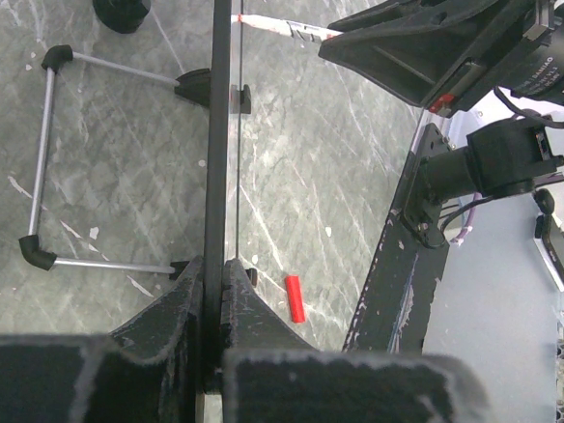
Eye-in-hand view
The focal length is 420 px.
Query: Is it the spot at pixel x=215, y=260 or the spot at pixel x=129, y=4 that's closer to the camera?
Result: spot at pixel x=215, y=260
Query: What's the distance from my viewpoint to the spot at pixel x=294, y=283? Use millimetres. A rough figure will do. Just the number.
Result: 380
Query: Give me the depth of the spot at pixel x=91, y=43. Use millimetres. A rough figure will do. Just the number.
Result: 300
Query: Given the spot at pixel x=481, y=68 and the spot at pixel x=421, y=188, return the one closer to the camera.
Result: spot at pixel x=481, y=68
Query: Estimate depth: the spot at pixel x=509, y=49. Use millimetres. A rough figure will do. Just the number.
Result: 241
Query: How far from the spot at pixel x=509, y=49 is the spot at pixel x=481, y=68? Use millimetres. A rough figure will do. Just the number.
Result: 19
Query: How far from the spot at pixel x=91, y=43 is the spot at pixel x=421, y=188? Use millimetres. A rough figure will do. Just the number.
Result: 436
